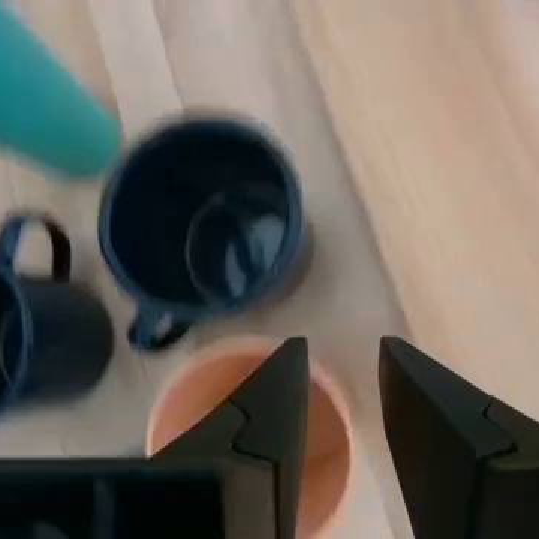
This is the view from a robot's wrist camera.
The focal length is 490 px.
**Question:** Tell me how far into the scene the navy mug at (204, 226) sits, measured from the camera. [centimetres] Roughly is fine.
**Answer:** 32 centimetres

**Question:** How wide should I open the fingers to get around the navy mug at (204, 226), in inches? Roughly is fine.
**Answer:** 4 inches

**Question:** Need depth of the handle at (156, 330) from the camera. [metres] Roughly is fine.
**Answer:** 0.25 metres

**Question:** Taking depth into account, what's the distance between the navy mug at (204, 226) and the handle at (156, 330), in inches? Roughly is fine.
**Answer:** 4 inches

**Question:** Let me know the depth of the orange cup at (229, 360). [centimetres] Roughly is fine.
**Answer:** 18 centimetres

